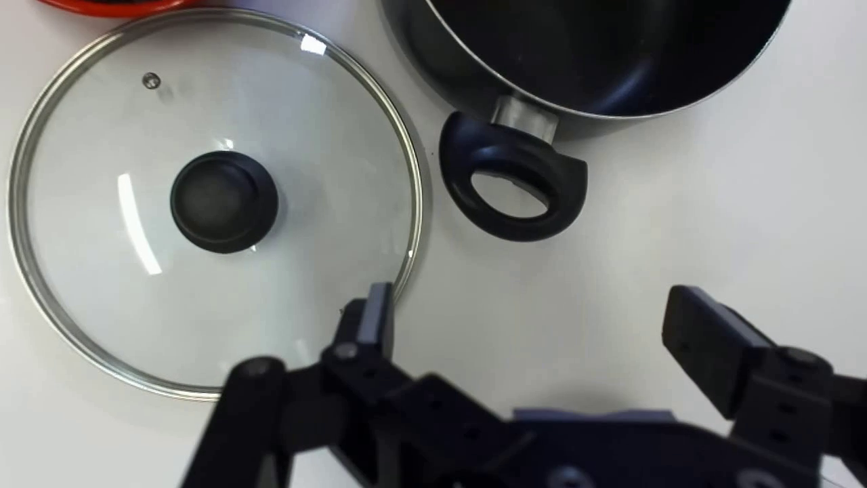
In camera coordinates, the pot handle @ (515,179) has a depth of 26 cm.
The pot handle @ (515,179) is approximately 8 cm in width.
